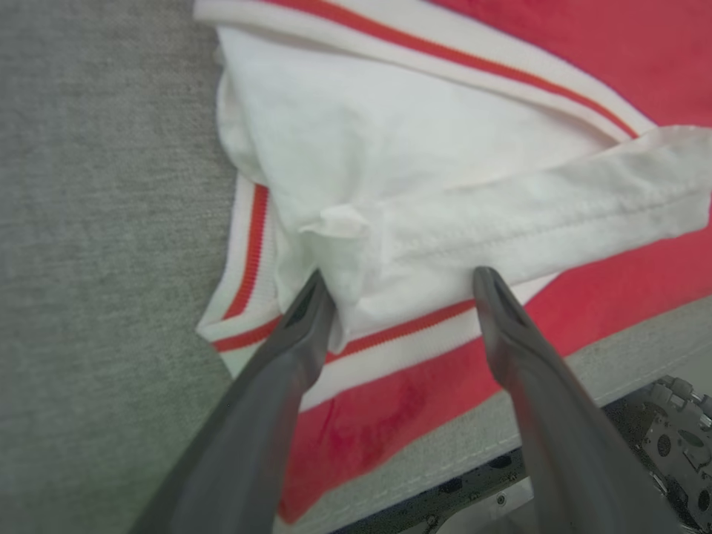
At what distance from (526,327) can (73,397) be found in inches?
4.16

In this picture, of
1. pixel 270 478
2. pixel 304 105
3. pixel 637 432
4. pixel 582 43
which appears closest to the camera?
pixel 270 478

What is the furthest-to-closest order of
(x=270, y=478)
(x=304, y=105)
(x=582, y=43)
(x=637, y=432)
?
(x=637, y=432) > (x=582, y=43) > (x=304, y=105) > (x=270, y=478)

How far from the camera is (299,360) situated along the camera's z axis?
79 millimetres

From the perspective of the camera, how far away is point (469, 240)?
0.328ft

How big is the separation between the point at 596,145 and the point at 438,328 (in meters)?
0.08

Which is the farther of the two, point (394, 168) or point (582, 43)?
point (582, 43)

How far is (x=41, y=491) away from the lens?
3.46 inches

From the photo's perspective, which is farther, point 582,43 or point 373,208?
point 582,43

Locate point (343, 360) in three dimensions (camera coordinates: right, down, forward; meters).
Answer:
(-0.003, 0.027, 0.107)

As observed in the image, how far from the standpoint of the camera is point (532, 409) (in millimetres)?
66

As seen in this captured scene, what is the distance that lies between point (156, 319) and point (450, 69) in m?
0.10

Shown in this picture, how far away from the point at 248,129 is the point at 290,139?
0.033ft

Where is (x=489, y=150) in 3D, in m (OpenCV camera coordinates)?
(0.040, -0.035, 0.104)

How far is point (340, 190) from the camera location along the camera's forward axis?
9.4 centimetres

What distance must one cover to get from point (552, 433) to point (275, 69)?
0.314ft

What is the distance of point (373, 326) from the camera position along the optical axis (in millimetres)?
104

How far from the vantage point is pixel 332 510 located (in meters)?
0.12

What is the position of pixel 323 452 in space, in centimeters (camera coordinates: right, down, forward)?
(-0.9, 5.5, 11.0)

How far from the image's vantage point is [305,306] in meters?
0.09

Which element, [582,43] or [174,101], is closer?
[174,101]

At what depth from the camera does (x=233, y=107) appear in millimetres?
89

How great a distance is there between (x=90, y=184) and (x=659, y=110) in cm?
19.1
